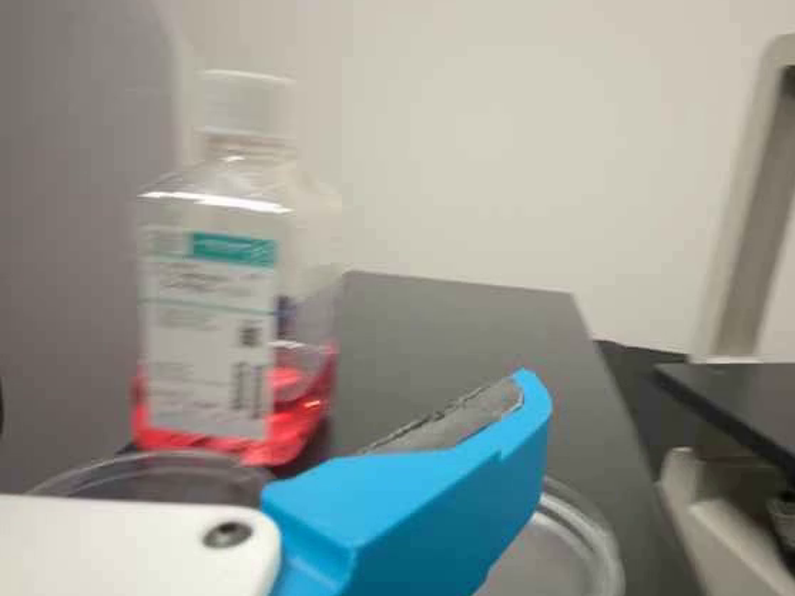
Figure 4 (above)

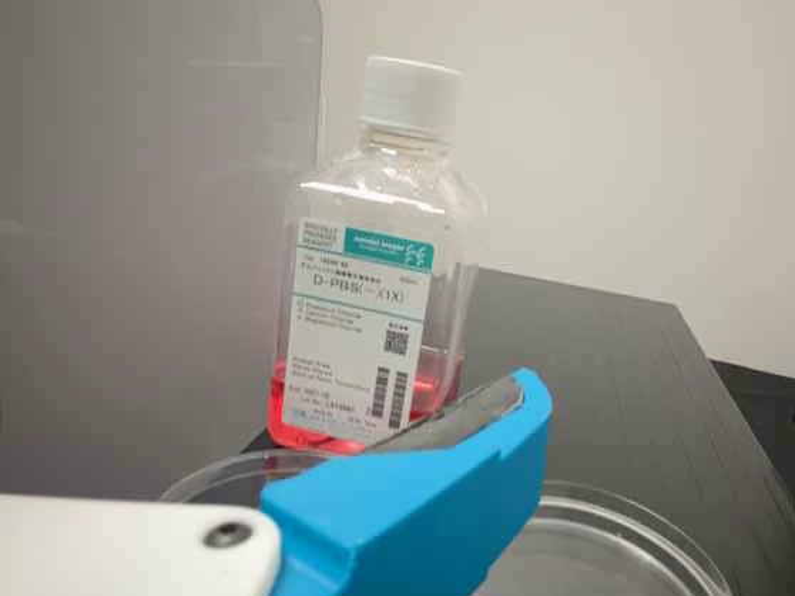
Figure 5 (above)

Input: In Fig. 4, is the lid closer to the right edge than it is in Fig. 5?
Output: no
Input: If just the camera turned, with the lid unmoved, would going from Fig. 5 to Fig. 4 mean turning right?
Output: yes
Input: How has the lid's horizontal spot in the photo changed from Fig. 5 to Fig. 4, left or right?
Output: left
